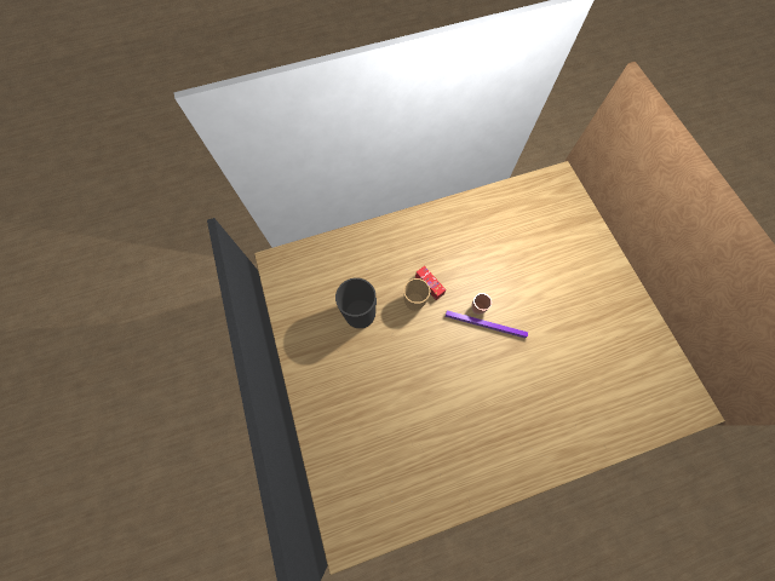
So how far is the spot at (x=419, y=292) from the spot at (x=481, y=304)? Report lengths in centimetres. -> About 18.4 centimetres
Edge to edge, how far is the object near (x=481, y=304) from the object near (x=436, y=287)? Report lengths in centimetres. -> About 8.1 centimetres
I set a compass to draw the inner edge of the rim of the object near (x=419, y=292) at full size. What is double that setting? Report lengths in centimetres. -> About 6.6 centimetres
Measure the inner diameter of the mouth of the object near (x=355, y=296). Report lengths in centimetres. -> About 9.6 centimetres
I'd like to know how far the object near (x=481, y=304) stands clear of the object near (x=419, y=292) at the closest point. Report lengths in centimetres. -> About 12.5 centimetres
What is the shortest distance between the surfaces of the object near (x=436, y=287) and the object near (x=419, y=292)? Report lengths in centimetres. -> About 1.8 centimetres
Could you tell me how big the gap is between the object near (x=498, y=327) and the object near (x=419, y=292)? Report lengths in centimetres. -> About 6.4 centimetres
